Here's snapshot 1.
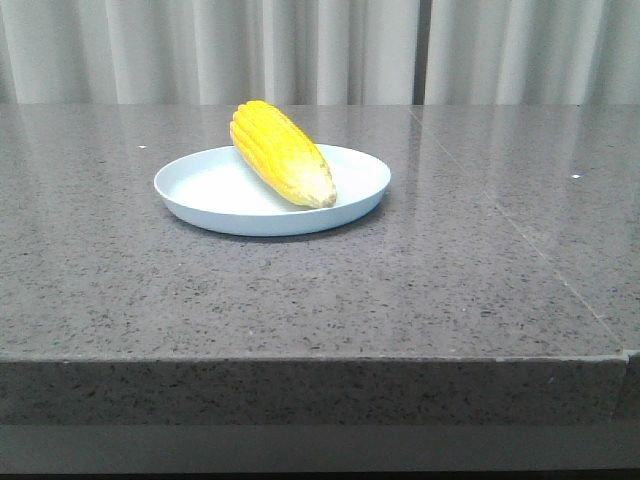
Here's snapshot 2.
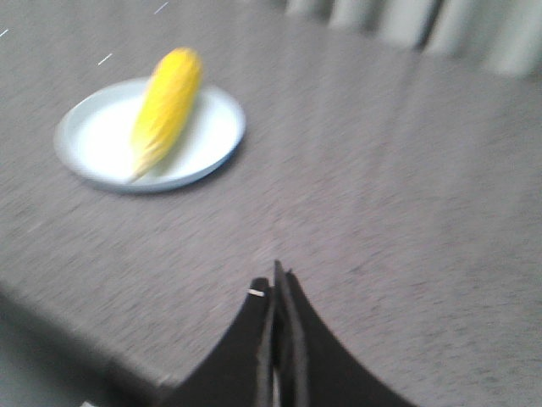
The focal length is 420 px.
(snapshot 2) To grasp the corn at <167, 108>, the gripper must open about 48 millimetres.
